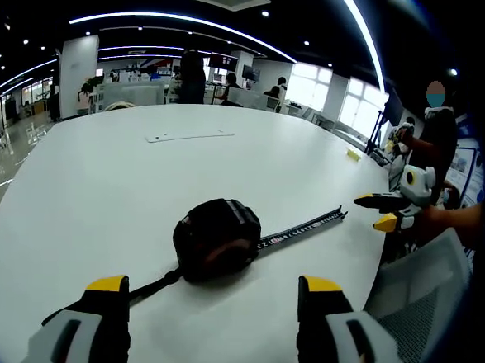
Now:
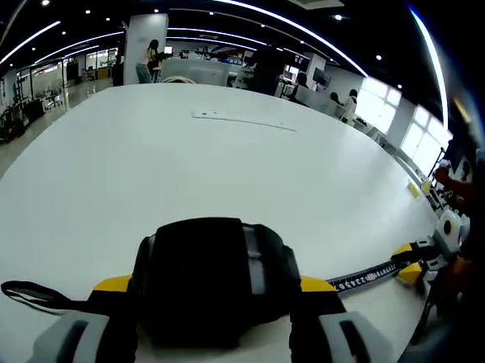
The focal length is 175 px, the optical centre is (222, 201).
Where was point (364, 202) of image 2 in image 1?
[303, 178]
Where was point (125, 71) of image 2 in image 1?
[61, 102]
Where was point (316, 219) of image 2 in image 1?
[267, 198]
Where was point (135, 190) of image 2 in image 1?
[136, 209]
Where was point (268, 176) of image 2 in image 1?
[224, 178]
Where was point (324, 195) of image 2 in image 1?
[268, 180]
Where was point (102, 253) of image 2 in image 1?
[134, 258]
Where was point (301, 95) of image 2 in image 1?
[233, 95]
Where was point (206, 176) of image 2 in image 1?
[182, 187]
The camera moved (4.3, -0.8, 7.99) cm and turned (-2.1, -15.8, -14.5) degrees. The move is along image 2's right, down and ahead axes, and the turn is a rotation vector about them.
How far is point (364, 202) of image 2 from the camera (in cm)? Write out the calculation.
In image 1: (303, 178)
Lens distortion: too large to triangulate
Depth by eye ≈ 26.5 cm
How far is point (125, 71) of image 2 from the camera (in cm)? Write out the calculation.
In image 1: (61, 102)
Lens distortion: too large to triangulate
Depth by eye ≈ 310.3 cm
